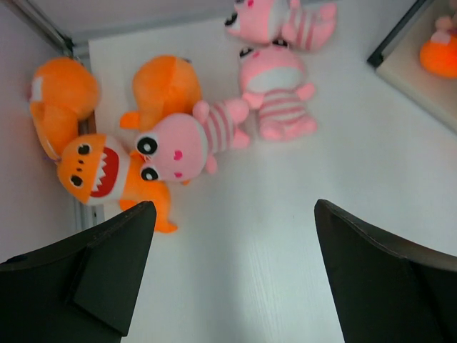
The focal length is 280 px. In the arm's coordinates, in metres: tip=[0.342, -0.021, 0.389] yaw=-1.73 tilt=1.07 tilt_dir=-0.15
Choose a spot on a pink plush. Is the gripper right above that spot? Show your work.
Pink plush: pixel (275, 89)
Spot straight below the gripper: (240, 223)
Error right in the image ≈ 0.063 m
Error up in the image ≈ 0.225 m
Image right, in the arm's axes = (cos(yaw), sin(yaw)) = (cos(-1.73), sin(-1.73)) = (-0.159, -0.987)
Image up, in the arm's axes = (-sin(yaw), cos(yaw)) = (0.987, -0.159)
Move = error right × image right + error up × image up = 0.063 × (-0.159, -0.987) + 0.225 × (0.987, -0.159) = (0.212, -0.098) m
New position = tip + move = (0.342, -0.021) + (0.212, -0.098) = (0.554, -0.119) m
Distance to move = √(0.212² + (-0.098)²) = 0.234 m
Lined up (within 0.02 m)? 0.234 ≥ 0.02, so no
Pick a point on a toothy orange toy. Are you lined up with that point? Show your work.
Toothy orange toy: pixel (166, 85)
Spot straight below the gripper: (240, 223)
Error right in the image ≈ -0.120 m
Error up in the image ≈ 0.222 m
Image right, in the arm's axes = (cos(yaw), sin(yaw)) = (cos(-1.73), sin(-1.73)) = (-0.159, -0.987)
Image up, in the arm's axes = (-sin(yaw), cos(yaw)) = (0.987, -0.159)
Move = error right × image right + error up × image up = -0.120 × (-0.159, -0.987) + 0.222 × (0.987, -0.159) = (0.238, 0.083) m
New position = tip + move = (0.342, -0.021) + (0.238, 0.083) = (0.580, 0.062) m
Distance to move = √(0.238² + 0.083²) = 0.252 m
Lined up (within 0.02 m)? 0.252 ≥ 0.02, so no
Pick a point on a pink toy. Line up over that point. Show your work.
Pink toy: pixel (259, 21)
Spot straight below the gripper: (240, 223)
Error right in the image ≈ 0.038 m
Error up in the image ≈ 0.348 m
Image right, in the arm's axes = (cos(yaw), sin(yaw)) = (cos(-1.73), sin(-1.73)) = (-0.159, -0.987)
Image up, in the arm's axes = (-sin(yaw), cos(yaw)) = (0.987, -0.159)
Move = error right × image right + error up × image up = 0.038 × (-0.159, -0.987) + 0.348 × (0.987, -0.159) = (0.337, -0.093) m
New position = tip + move = (0.342, -0.021) + (0.337, -0.093) = (0.679, -0.114) m
Distance to move = √(0.337² + (-0.093)²) = 0.350 m
Already lined up (within 0.02 m)? 0.350 ≥ 0.02, so no
